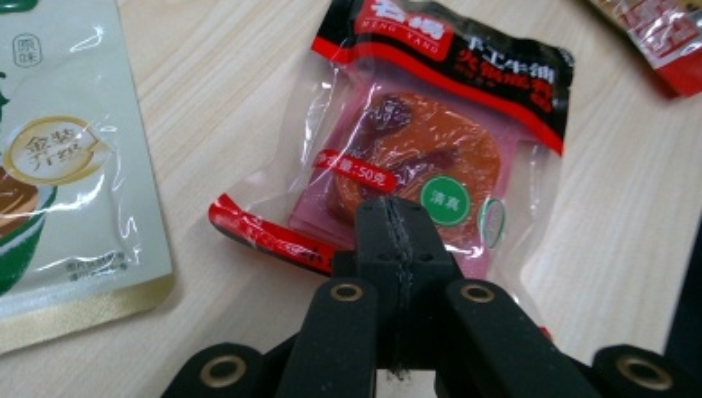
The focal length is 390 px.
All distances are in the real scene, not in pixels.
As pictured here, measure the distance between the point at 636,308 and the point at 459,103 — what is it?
0.104 meters

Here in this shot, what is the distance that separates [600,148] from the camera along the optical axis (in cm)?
17.5

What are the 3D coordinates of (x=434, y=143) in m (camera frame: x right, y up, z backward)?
(0.029, 0.020, -0.137)

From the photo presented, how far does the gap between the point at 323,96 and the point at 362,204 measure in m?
0.083

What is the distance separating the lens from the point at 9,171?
5.12 inches

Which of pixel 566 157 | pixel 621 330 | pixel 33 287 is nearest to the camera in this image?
pixel 33 287

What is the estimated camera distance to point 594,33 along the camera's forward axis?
0.203 metres

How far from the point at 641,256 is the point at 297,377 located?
6.42 inches

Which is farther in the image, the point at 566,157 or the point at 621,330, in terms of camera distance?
the point at 566,157

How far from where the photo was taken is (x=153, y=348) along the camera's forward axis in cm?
12.3

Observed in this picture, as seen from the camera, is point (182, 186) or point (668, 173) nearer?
point (182, 186)

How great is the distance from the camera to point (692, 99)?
192 mm

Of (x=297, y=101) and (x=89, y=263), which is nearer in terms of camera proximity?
(x=89, y=263)

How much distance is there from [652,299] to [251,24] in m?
0.204

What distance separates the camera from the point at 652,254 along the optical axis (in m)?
0.157

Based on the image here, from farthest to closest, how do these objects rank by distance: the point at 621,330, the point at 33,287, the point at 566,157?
the point at 566,157 → the point at 621,330 → the point at 33,287

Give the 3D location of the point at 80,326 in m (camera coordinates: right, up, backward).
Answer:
(-0.084, -0.040, -0.121)

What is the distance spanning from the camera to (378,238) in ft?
0.274

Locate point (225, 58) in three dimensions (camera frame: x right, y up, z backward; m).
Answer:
(-0.054, 0.061, -0.170)

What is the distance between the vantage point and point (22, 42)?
0.157 metres

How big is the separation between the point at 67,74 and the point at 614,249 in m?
0.229

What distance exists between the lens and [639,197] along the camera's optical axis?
0.167 m

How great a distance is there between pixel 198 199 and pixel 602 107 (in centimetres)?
18.5
